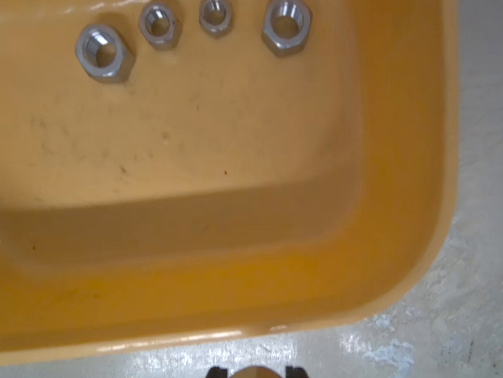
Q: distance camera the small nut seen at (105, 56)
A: about 0.161 meters
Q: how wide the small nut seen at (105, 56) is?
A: about 0.024 meters
